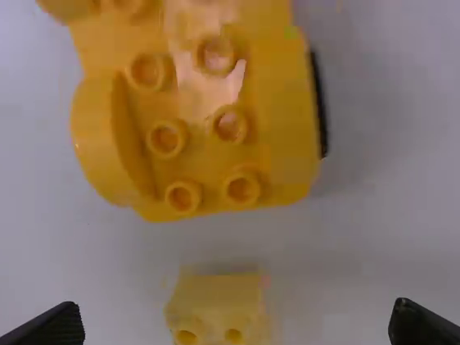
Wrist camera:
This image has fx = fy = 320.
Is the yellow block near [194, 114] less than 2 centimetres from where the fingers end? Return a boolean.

false

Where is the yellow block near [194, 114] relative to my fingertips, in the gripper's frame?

1.0 centimetres to the left, 5.8 centimetres up and 0.5 centimetres forward

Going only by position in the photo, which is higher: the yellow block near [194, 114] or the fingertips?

the yellow block near [194, 114]

